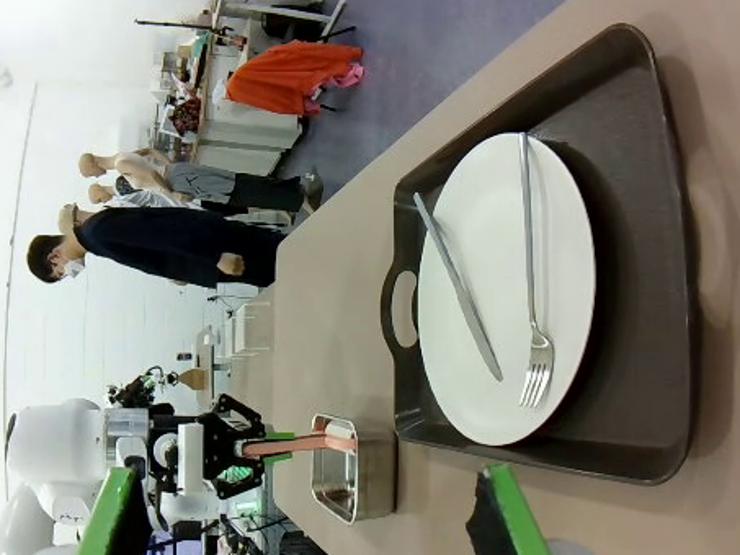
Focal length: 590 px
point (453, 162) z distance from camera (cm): 57.9
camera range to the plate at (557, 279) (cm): 42.2
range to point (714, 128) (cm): 31.1
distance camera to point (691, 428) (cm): 29.3
